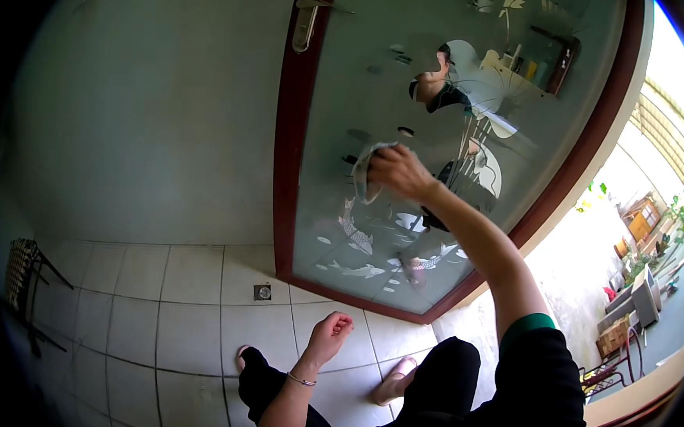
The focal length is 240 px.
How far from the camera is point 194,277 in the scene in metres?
0.911

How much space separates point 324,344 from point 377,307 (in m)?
0.659

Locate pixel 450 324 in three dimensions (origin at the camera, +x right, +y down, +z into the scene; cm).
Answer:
(50.0, 52.2, 95.4)

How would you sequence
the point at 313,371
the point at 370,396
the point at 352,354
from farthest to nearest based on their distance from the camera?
the point at 352,354 > the point at 370,396 > the point at 313,371

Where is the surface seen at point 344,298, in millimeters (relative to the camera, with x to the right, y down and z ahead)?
(10, 379, 1033)

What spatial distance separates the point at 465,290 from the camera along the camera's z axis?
78.6 cm

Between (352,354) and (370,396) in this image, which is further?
(352,354)

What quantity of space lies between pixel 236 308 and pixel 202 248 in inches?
13.93

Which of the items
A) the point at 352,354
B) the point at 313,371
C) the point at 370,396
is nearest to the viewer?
the point at 313,371

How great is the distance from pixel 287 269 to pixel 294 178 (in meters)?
0.465

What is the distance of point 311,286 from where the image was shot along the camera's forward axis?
1043 mm

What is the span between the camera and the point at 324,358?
397 mm

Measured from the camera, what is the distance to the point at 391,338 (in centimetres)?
93.6

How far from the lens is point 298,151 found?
56.0 centimetres

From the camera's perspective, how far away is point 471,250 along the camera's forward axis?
14.55 inches

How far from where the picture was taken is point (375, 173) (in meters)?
0.472

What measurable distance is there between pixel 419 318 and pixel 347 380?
43.3 centimetres

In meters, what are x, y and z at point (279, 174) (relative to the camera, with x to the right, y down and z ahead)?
(-0.167, -0.102, 0.618)

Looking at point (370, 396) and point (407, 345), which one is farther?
point (407, 345)

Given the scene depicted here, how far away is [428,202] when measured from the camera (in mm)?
430

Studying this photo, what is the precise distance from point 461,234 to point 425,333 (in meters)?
0.790

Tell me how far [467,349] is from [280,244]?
69.4 centimetres
